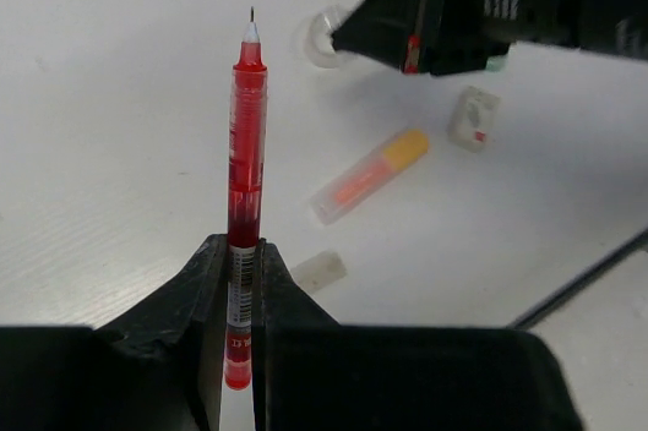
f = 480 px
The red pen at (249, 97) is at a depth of 12.2 cm.
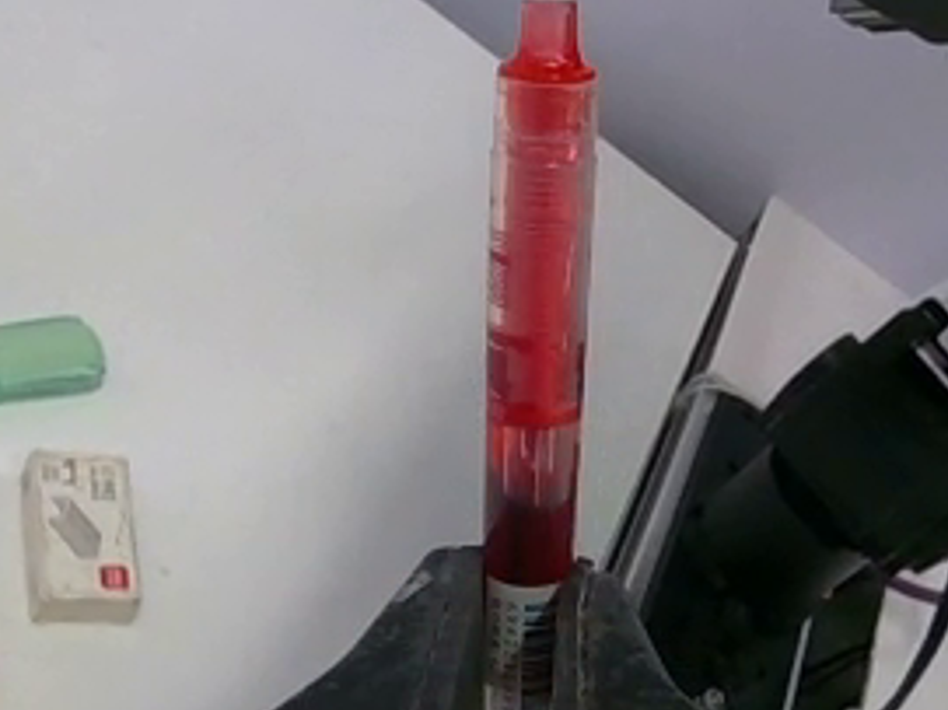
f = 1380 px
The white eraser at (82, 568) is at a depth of 41.6 cm.
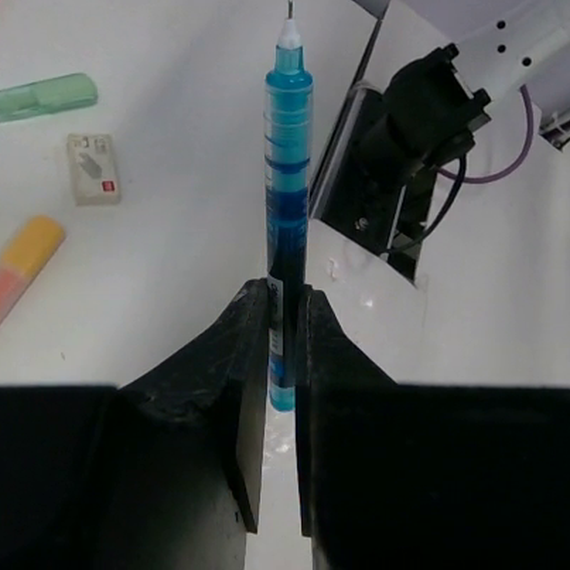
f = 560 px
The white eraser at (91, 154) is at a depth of 41.5 cm.
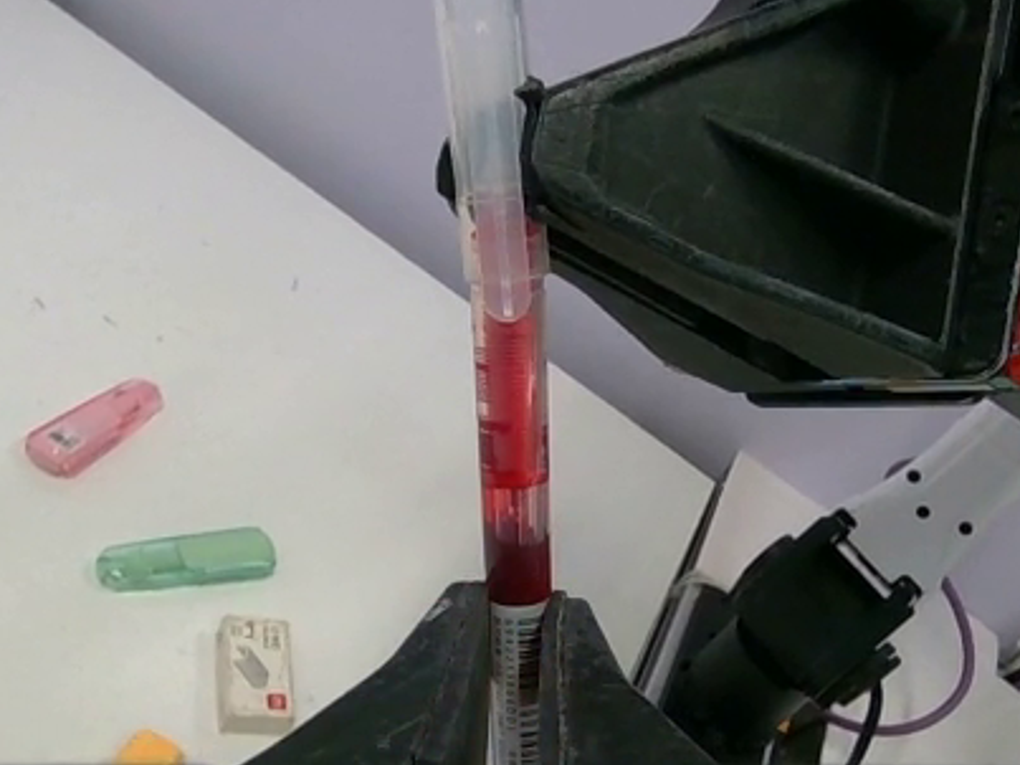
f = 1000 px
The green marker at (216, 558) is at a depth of 48.2 cm.
